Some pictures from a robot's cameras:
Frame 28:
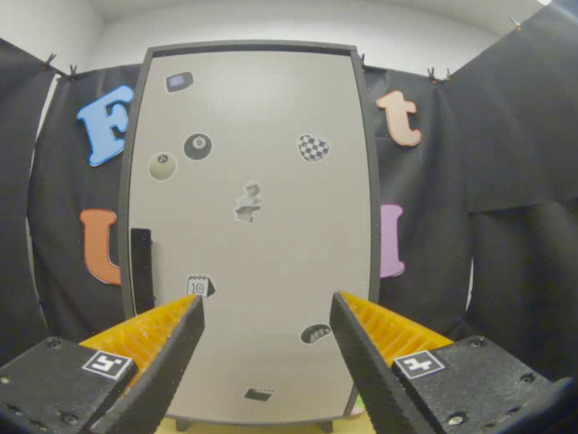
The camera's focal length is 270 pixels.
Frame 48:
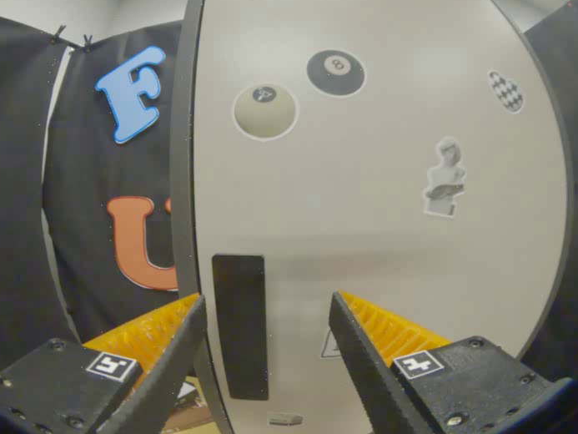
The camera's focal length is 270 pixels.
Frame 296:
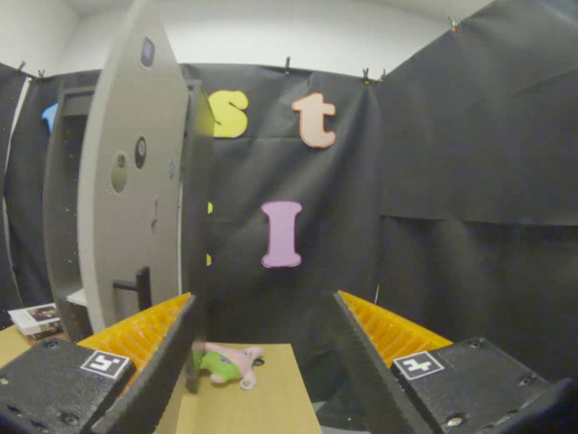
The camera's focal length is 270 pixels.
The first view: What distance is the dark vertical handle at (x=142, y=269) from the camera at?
34.0 cm

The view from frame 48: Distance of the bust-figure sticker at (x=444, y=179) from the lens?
19.1 cm

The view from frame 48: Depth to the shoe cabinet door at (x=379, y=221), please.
19.6 cm

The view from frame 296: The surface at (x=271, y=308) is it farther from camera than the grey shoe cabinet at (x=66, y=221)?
yep

